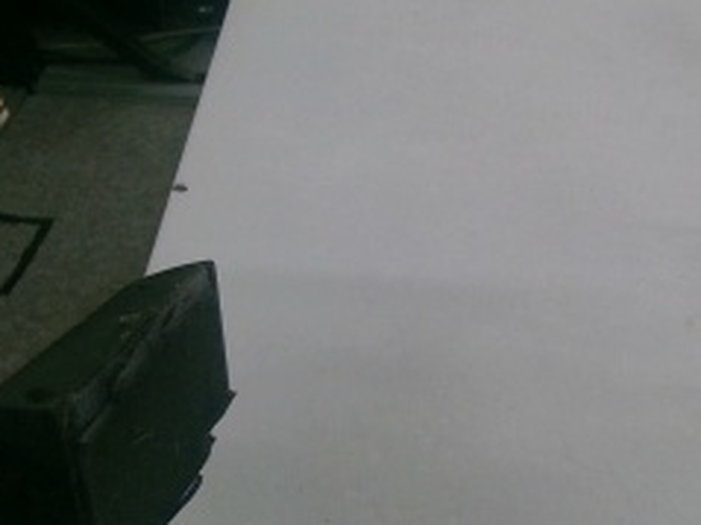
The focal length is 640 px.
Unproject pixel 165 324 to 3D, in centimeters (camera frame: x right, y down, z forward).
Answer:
(-2.2, 0.7, 7.9)

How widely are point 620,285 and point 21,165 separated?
4.149ft

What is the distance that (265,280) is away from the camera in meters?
0.19

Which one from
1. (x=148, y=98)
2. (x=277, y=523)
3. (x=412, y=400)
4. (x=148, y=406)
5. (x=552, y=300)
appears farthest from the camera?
(x=148, y=98)

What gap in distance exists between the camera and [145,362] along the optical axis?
74 millimetres

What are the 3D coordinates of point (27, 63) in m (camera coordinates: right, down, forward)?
(-0.626, -0.391, 1.355)

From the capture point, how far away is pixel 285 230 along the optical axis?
0.658 feet

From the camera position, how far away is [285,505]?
143mm

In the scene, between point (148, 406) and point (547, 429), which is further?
point (547, 429)

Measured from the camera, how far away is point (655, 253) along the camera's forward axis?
0.633 ft

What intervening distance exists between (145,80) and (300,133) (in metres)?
1.31

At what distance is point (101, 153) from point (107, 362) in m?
1.29

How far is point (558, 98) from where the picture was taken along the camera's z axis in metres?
0.25

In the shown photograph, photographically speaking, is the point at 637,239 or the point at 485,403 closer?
the point at 485,403

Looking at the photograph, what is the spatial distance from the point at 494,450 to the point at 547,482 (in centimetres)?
1.5

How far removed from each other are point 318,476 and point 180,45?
139.8cm

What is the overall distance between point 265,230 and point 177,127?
119.0 cm

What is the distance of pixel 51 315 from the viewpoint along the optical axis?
40.15 inches

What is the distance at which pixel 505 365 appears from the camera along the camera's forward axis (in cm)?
16.7

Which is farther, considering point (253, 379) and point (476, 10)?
point (476, 10)

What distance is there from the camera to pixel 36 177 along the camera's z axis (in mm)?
1224

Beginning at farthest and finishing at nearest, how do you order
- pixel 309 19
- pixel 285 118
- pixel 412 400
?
pixel 309 19, pixel 285 118, pixel 412 400

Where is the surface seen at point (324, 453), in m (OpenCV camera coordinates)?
(-0.006, 0.045, 0.152)
